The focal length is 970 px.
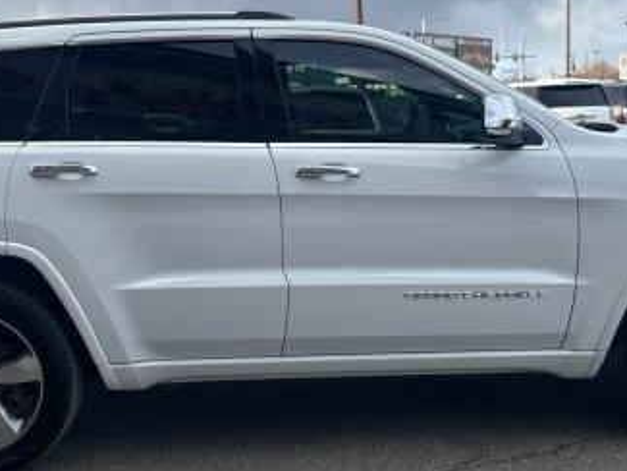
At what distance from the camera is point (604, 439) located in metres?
4.26

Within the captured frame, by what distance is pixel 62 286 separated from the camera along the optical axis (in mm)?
3817

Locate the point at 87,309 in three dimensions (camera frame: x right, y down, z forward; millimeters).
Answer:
(-891, 291, 3839)

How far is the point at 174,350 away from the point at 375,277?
0.86 meters

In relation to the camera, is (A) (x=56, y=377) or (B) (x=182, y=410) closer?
(A) (x=56, y=377)

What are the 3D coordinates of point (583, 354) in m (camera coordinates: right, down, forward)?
(1.13, 0.49, 4.03)

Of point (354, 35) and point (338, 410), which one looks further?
point (338, 410)

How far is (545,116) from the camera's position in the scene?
4033 millimetres

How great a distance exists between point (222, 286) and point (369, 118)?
914mm

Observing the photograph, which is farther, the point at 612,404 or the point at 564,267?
the point at 612,404

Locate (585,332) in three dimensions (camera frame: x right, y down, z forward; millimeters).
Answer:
(1127, 402, 4005)

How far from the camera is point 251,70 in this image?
13.0 feet

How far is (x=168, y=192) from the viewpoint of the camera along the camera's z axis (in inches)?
149

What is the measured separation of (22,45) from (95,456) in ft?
5.81

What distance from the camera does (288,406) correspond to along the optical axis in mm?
4845

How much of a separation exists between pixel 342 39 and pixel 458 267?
106 centimetres

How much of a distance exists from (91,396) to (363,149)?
218 cm

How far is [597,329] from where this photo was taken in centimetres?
401

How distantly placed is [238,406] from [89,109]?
1744 millimetres

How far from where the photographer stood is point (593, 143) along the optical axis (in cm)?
402

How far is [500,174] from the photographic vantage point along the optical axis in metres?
3.90
